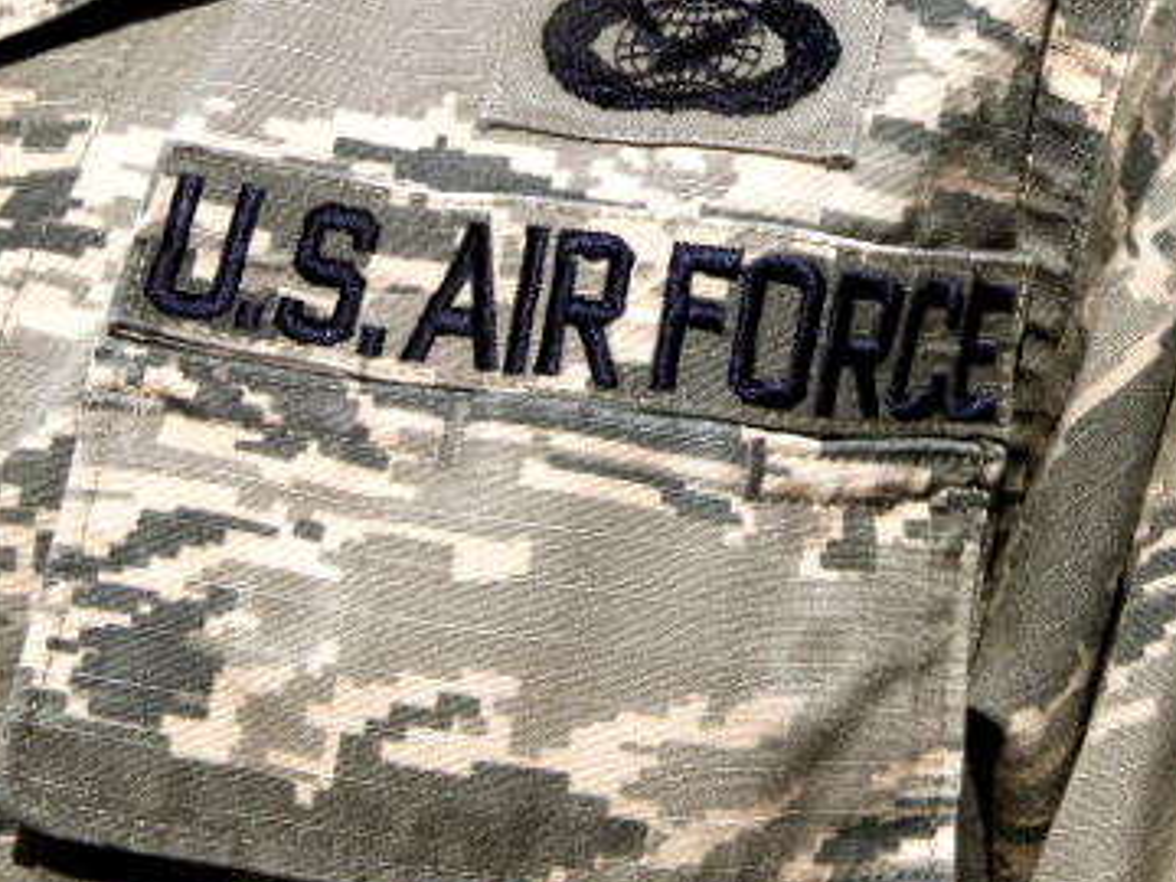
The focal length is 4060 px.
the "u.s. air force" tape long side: 12.4 centimetres
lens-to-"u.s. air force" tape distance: 56.9 centimetres
